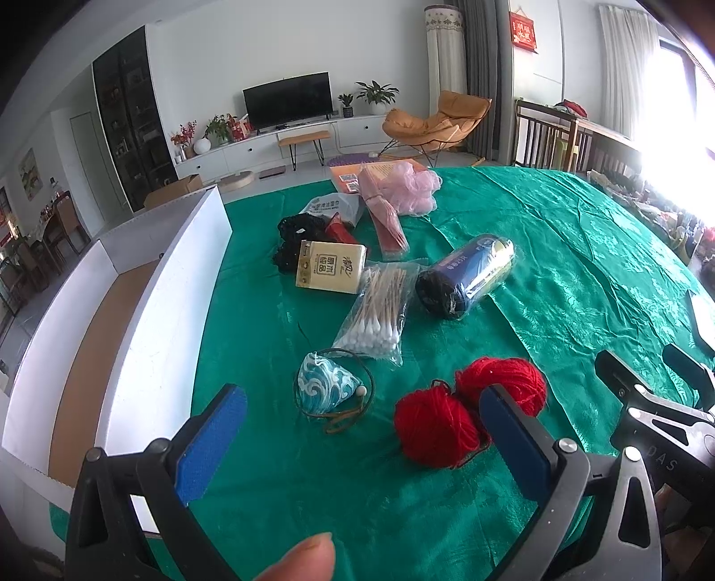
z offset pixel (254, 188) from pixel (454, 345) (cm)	191
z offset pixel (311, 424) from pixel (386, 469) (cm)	3
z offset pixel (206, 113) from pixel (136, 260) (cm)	158
